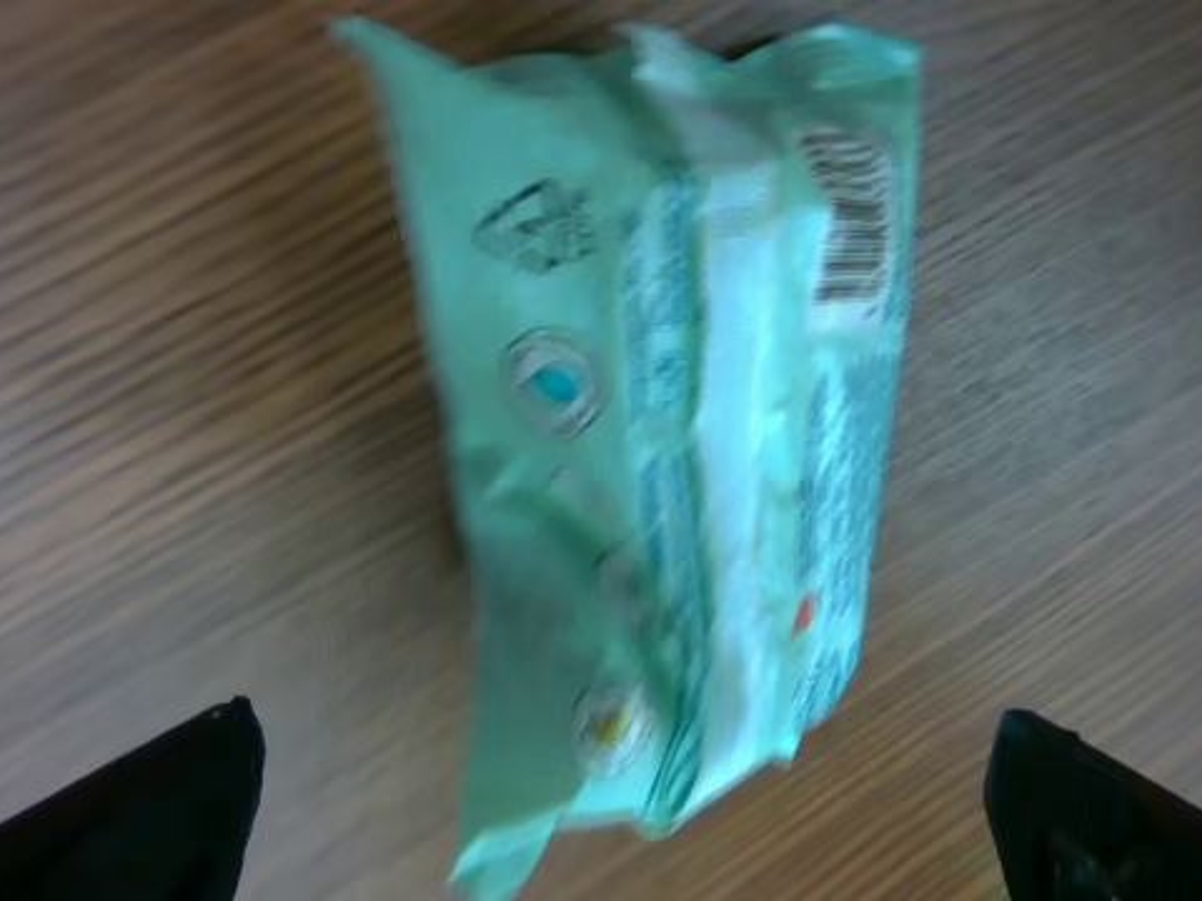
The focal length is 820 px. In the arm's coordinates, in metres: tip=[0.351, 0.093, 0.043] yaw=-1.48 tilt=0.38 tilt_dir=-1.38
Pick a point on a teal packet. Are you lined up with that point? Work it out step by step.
Teal packet: pixel (657, 191)
Where the gripper would land: (571, 650)
Gap right in the image ≈ 0.011 m
Gap up in the image ≈ 0.060 m
Image right, in the arm's axes = (cos(yaw), sin(yaw)) = (cos(-1.48), sin(-1.48)) = (0.091, -0.996)
Image up, in the arm's axes = (-sin(yaw), cos(yaw)) = (0.996, 0.091)
Move = gap right * image right + gap up * image up = 0.011 * (0.091, -0.996) + 0.060 * (0.996, 0.091) = (0.061, -0.005) m
Goal = tip + move = (0.351, 0.093) + (0.061, -0.005) = (0.412, 0.088) m
Length of the move = sqrt(0.061^2 + (-0.005)^2) = 0.061 m
Lined up (within 0.02 m)? 0.061 >= 0.02, so no
